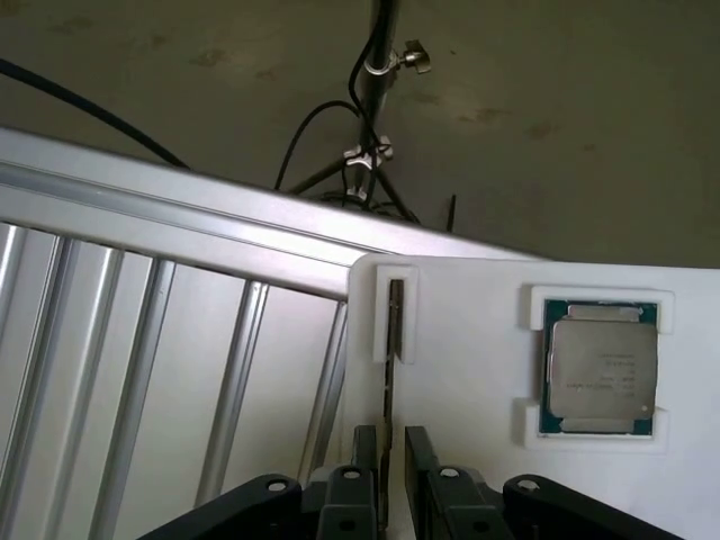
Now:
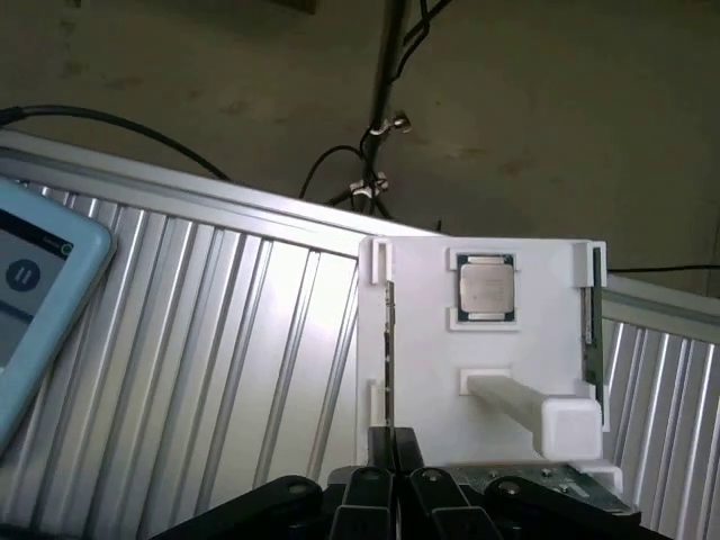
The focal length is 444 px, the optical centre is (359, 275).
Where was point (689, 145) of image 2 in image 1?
out of view
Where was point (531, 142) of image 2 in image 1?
[561, 101]
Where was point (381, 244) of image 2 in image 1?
[395, 281]
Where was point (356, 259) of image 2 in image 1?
[341, 300]
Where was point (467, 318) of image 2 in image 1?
[559, 429]
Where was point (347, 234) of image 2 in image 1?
[329, 250]
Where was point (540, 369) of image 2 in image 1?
[691, 514]
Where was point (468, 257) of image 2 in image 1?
[568, 305]
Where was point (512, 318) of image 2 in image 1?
[648, 431]
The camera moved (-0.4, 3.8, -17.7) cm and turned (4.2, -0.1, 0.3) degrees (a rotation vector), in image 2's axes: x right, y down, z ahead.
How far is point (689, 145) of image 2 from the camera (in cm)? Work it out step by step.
Same point in image 1: out of view, so can't triangulate
Depth by eye ≈ 132.3 cm
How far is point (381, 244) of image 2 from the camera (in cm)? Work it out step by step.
Same point in image 1: (395, 281)
Lens distortion: small
Without the rotation = (395, 281) rotated by (-4.2, 0.1, -0.3) degrees = (396, 313)
Disparity in y = 313 - 244 = 69 px
Pixels from centre = 313 - 275 = 38 px
Depth = (focal length × move down - pixels from centre × move ahead) / disparity = (444 × 3.8 - 38 × (-17.7)) / 69 = (1687.2 - (-672.6)) / 69 = 2359.8 / 69 = 34.2 cm
